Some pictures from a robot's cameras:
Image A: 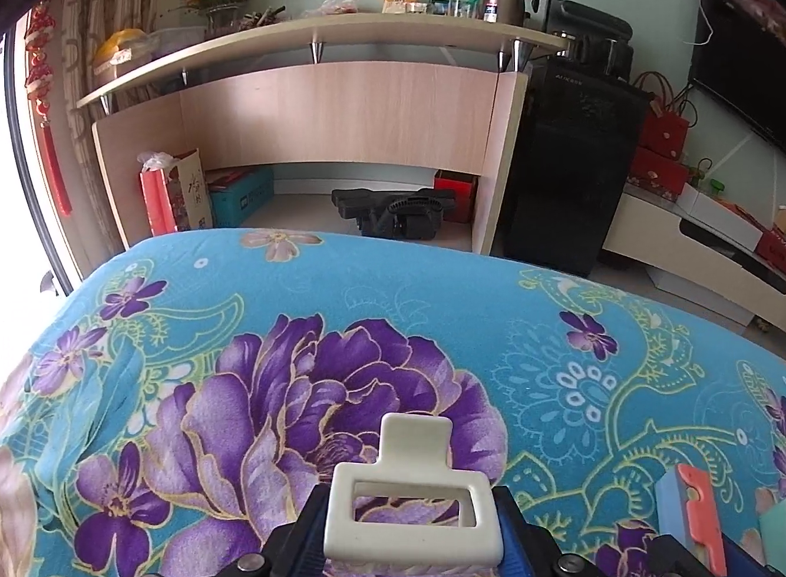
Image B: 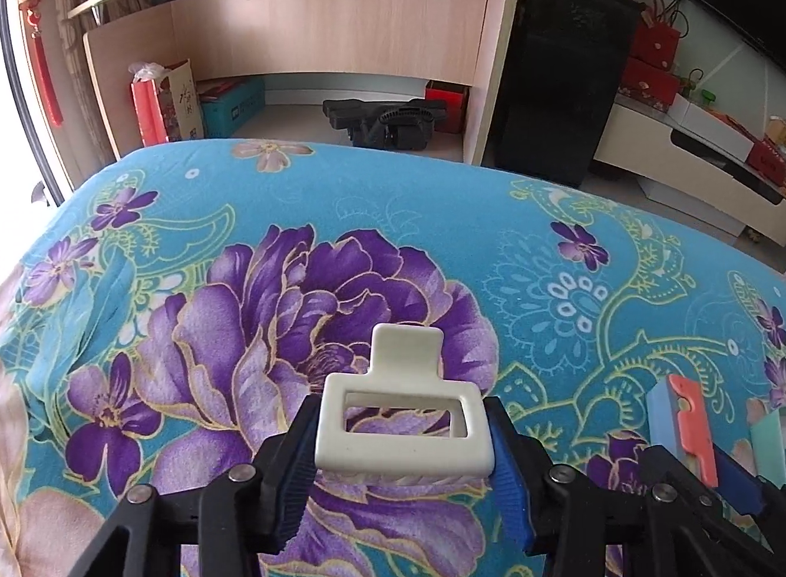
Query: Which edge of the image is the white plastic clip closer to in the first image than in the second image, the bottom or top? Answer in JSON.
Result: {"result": "bottom"}
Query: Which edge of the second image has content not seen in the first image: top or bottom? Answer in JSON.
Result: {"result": "bottom"}
